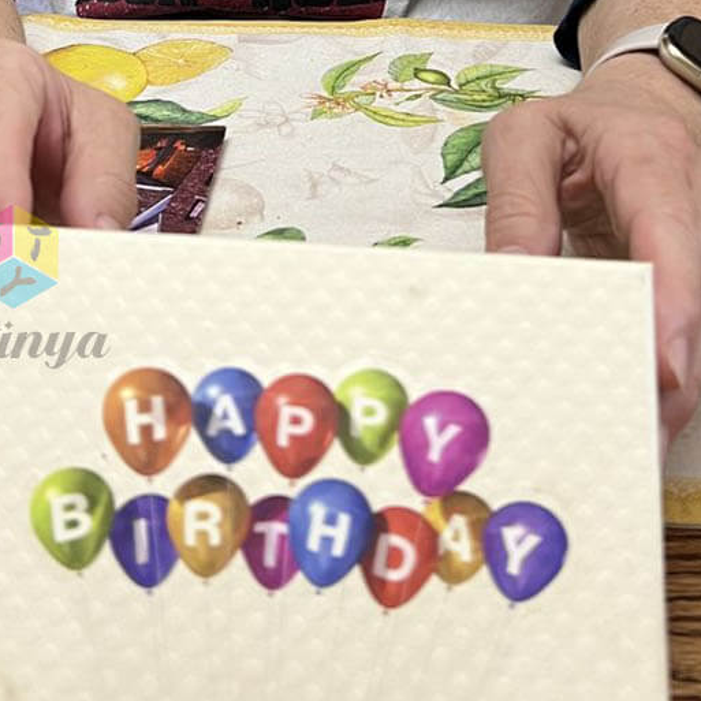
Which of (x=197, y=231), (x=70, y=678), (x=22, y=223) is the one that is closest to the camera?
(x=70, y=678)

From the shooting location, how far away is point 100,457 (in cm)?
40

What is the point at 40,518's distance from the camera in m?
0.39

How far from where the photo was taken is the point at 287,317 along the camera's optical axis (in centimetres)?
42

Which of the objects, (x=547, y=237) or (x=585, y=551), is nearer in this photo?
(x=585, y=551)

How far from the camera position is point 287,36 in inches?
31.7

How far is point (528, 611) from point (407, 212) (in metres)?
0.32

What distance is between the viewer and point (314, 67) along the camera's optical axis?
0.78m

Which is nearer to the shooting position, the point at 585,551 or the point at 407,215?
the point at 585,551

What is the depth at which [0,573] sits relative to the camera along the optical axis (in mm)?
384

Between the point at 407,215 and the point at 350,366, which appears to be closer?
the point at 350,366

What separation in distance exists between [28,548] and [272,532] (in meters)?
0.08

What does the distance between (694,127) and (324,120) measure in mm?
212

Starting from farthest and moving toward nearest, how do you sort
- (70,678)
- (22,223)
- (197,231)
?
(197,231)
(22,223)
(70,678)

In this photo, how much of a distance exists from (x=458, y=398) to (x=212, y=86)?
41cm

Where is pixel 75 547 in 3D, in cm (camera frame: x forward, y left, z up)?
(39, 9, -6)

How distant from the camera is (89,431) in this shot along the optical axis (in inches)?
15.9

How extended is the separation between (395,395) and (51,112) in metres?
0.23

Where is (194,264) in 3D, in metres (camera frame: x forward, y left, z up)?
(0.42, 0.05, 0.03)

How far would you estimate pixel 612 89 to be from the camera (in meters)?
0.62

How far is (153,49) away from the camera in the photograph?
0.79 metres

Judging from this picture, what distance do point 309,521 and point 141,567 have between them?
2.2 inches

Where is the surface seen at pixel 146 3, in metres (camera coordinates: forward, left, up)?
(0.87, 0.14, 0.25)
